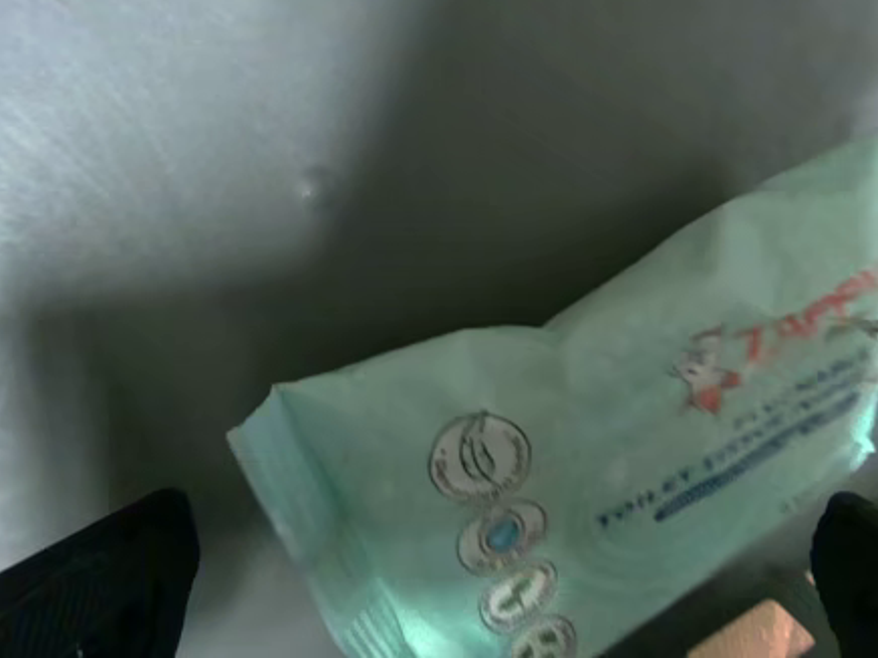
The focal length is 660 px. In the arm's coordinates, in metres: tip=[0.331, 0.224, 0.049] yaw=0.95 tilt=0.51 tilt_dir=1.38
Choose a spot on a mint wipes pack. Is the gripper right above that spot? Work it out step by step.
Mint wipes pack: at (516, 477)
Going straight down, the gripper lands at: (493, 527)
Gap right in the picture ~ 0.003 m
Gap up in the picture ~ 0.008 m
Picture right, in the arm's axes = (cos(yaw), sin(yaw)) = (cos(0.95), sin(0.95)) = (0.582, 0.813)
Picture up, in the arm's axes = (-sin(yaw), cos(yaw)) = (-0.813, 0.582)
Move = gap right * picture right + gap up * picture up = 0.003 * (0.582, 0.813) + 0.008 * (-0.813, 0.582) = (-0.005, 0.007) m
New position = tip + move = (0.331, 0.224) + (-0.005, 0.007) = (0.326, 0.231) m
Length of the move = sqrt((-0.005)**2 + 0.007**2) = 0.009 m
Lined up (within 0.02 m)? 0.009 < 0.02, so yes
